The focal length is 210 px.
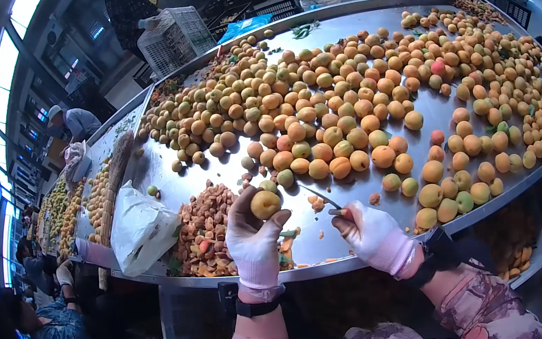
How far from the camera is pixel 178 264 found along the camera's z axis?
50.4 centimetres

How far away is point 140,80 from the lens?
233.9 centimetres

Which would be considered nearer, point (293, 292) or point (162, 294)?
point (293, 292)

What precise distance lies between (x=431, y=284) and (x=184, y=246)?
1.780 ft

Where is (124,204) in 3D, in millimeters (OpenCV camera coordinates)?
(-445, 108, 526)

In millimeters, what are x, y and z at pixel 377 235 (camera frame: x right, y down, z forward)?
(141, 90, 251)

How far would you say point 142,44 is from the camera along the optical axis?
1056mm

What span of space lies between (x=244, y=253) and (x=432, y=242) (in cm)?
26.2

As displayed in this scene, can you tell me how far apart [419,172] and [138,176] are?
1.01 metres

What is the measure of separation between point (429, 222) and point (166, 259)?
702mm

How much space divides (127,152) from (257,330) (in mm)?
868

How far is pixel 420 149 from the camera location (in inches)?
17.10

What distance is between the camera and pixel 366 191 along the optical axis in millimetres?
464

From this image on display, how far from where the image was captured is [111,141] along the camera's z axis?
1.18 m

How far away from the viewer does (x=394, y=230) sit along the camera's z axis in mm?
260

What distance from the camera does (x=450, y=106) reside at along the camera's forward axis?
0.45 metres

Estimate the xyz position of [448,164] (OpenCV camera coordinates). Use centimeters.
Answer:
(42.4, -0.7, 38.1)

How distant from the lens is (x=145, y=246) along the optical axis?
497 millimetres

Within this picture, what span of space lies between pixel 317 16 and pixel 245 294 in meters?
1.16
